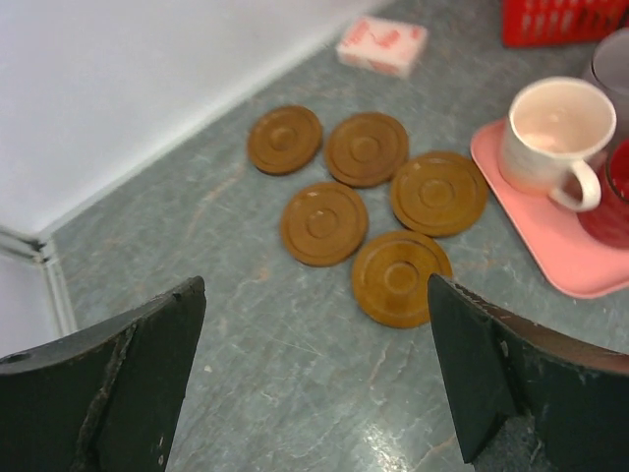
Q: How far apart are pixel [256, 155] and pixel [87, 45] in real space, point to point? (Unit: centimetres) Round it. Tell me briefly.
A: ~24 cm
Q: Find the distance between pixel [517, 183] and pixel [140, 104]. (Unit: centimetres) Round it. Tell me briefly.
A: approx 50 cm
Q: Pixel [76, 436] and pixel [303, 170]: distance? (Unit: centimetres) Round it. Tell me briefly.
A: 46 cm or so.
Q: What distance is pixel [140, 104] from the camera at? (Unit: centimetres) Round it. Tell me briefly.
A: About 54 cm from the camera.
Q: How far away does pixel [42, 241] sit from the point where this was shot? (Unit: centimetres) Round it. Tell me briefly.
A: Roughly 61 cm.
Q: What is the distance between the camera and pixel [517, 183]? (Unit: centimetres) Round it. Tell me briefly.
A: It's about 42 cm away.
